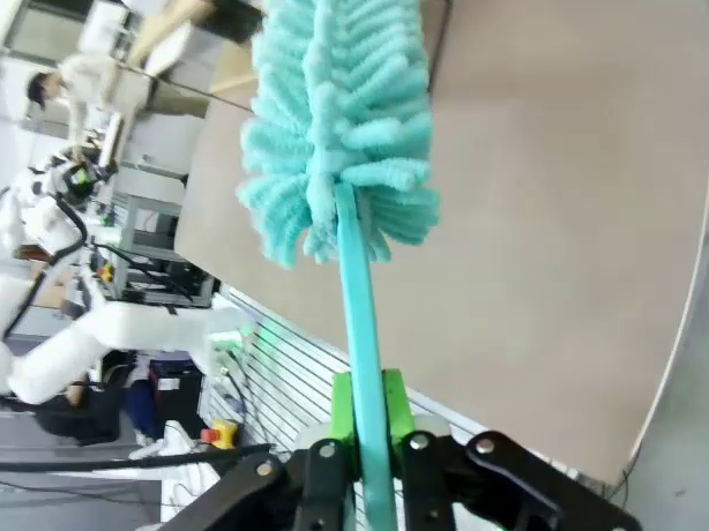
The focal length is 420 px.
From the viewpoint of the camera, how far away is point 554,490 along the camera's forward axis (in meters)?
0.081

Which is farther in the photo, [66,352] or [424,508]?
[66,352]

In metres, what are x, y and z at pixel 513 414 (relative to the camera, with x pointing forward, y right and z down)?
(0.409, 0.172, 0.162)

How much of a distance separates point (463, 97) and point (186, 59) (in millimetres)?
1561

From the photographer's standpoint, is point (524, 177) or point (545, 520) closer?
point (545, 520)

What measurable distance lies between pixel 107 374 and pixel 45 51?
5.114 meters

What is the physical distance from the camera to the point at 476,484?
96 mm

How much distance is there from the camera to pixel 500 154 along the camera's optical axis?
0.465 m

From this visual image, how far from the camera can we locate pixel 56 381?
735 millimetres

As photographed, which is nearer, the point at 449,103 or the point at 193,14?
the point at 193,14

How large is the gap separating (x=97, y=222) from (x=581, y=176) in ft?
9.450

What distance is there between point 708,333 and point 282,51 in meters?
1.248

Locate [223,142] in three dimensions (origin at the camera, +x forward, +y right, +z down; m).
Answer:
(1.003, -0.337, -0.316)

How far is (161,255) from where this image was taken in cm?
230.2

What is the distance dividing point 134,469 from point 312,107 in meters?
0.681

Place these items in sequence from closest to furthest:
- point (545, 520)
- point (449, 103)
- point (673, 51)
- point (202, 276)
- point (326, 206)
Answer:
point (545, 520), point (326, 206), point (673, 51), point (449, 103), point (202, 276)

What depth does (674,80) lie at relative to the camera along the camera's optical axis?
1.034ft

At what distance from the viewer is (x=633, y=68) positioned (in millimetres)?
350

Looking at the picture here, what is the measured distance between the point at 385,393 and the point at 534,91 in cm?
44.8

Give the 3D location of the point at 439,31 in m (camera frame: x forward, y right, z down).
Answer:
(0.553, 0.127, -0.354)

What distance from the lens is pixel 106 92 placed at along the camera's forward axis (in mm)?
2066

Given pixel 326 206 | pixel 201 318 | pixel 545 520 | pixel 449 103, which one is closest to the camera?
pixel 545 520

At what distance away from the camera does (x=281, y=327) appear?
0.965m
